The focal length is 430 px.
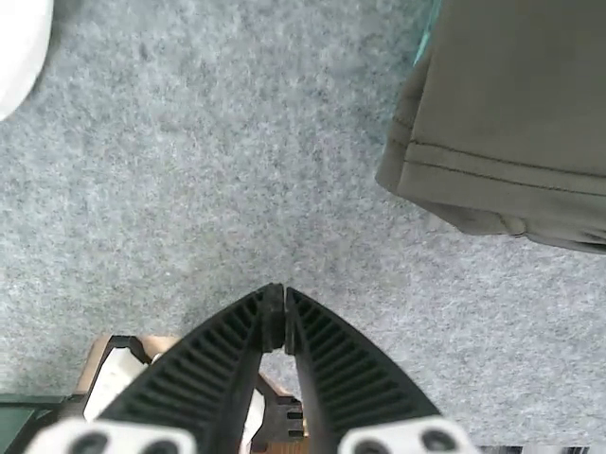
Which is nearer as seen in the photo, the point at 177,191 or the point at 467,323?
the point at 177,191

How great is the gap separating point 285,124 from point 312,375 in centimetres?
12.6

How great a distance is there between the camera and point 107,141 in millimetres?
200

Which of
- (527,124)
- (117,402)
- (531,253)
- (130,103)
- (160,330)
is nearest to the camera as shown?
(117,402)

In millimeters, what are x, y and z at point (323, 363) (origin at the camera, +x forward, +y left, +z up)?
(99, -2, -32)

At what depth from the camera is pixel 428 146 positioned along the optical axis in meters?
0.15

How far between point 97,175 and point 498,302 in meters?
0.22

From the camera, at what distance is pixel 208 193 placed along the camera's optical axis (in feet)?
0.69

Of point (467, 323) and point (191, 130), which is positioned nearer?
point (191, 130)

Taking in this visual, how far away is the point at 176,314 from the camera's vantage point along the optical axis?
242mm

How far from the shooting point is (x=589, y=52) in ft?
0.47

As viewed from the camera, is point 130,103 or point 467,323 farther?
point 467,323

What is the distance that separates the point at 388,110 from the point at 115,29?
0.395 ft

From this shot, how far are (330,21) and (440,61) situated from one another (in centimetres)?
5.5

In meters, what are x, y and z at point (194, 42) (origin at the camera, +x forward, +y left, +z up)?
(0.179, 0.049, 0.078)

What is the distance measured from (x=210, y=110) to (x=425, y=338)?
16.9cm

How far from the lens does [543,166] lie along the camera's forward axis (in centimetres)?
14.4

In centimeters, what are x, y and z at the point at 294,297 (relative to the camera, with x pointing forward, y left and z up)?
(12.9, 0.5, -2.1)

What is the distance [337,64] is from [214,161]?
0.235 ft

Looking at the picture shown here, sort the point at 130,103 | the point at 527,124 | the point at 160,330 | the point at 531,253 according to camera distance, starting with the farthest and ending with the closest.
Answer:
the point at 160,330, the point at 531,253, the point at 130,103, the point at 527,124

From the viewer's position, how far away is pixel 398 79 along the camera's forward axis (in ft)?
0.60

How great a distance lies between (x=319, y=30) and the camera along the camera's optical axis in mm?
176

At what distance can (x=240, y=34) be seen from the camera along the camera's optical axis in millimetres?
177
